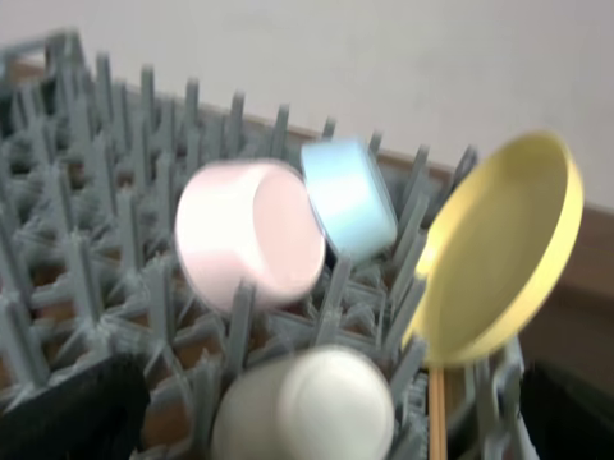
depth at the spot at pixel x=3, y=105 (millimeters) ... 430
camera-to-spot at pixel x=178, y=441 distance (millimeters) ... 256
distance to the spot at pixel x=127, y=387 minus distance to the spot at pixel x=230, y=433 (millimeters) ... -116
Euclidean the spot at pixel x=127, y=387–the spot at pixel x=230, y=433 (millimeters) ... 135
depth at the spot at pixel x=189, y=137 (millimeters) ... 387
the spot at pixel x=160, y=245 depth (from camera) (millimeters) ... 371
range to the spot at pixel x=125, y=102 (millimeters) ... 438
